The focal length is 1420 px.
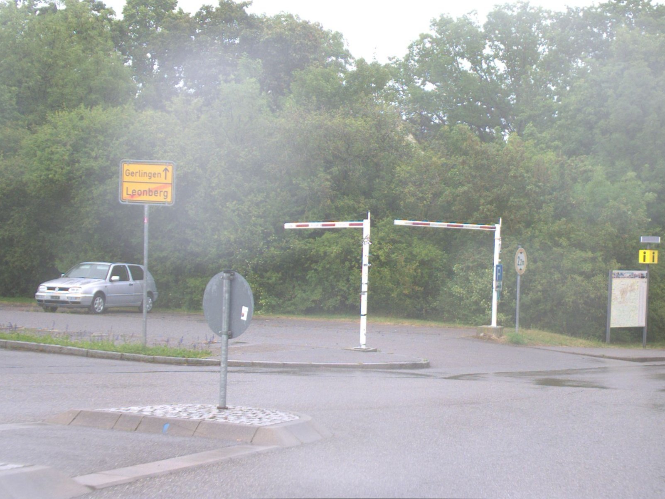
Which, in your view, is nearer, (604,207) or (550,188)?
(550,188)

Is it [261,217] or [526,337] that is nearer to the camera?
[526,337]

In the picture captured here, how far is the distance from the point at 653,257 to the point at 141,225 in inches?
599

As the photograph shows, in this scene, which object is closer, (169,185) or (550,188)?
(169,185)

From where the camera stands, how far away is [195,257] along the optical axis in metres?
42.6

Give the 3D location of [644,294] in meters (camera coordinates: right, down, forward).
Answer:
(8.37, 1.19, 38.12)

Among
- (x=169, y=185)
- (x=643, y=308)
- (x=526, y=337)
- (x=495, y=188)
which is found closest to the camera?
(x=169, y=185)

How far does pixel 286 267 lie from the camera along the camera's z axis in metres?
41.4

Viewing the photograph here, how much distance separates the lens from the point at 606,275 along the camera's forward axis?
38590 millimetres

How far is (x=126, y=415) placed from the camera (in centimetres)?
1179

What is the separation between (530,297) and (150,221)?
39.4 feet

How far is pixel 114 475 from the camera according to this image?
856cm

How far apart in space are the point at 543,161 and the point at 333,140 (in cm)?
661

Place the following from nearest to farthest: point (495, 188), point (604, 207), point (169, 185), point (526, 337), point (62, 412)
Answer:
1. point (62, 412)
2. point (169, 185)
3. point (526, 337)
4. point (495, 188)
5. point (604, 207)

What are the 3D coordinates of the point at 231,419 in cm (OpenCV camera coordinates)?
(-82, 138, 1162)

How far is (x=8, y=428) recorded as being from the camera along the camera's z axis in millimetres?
10677

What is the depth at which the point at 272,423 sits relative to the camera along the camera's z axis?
11343mm

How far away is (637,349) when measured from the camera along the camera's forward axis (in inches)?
1315

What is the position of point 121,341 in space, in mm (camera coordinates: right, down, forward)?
(-3262, 1413, 22095)

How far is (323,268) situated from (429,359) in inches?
687

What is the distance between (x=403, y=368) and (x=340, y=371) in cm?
213

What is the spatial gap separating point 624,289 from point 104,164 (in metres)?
15.6

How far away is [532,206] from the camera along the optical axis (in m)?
39.9
